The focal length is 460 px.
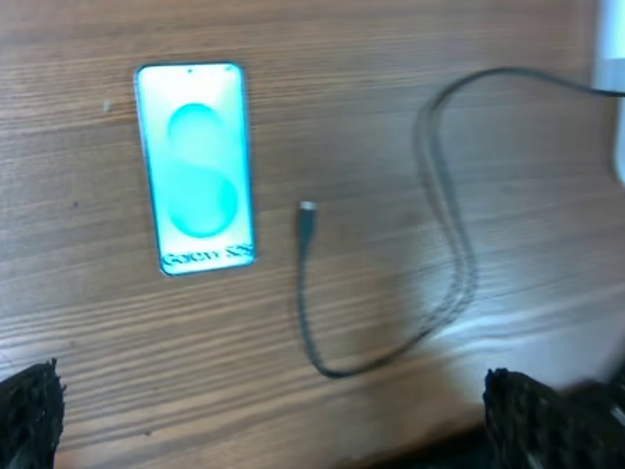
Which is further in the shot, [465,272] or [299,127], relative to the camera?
[465,272]

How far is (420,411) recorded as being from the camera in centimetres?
45.5

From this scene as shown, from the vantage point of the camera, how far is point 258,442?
1.304ft

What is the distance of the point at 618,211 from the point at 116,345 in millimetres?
488

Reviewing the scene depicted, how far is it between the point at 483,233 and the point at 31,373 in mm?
400

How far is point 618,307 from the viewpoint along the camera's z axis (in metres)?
0.52

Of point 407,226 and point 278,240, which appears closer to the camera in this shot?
point 278,240

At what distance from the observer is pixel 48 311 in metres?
0.31

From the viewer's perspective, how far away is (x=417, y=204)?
39.0cm

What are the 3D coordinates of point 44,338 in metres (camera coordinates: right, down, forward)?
(-0.190, 0.074, 0.310)

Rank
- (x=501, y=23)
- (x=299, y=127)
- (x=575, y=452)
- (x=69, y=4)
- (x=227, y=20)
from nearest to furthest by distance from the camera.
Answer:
(x=575, y=452) → (x=69, y=4) → (x=227, y=20) → (x=299, y=127) → (x=501, y=23)

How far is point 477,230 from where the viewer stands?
1.376ft

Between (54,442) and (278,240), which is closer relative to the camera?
(54,442)

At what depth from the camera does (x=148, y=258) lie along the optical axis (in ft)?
1.05

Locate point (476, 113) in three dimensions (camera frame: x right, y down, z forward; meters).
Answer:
(0.136, -0.101, 0.387)

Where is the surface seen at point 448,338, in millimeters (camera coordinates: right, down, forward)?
(128, 99, 442)

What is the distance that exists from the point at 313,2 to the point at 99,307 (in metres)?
0.26

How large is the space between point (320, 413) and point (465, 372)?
15.4 cm

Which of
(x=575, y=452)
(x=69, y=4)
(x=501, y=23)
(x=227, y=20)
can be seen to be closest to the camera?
(x=575, y=452)

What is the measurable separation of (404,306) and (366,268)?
5.7 cm

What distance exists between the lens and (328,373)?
40.4 cm

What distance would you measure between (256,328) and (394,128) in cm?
19.4

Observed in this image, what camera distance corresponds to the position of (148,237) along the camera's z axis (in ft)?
1.04
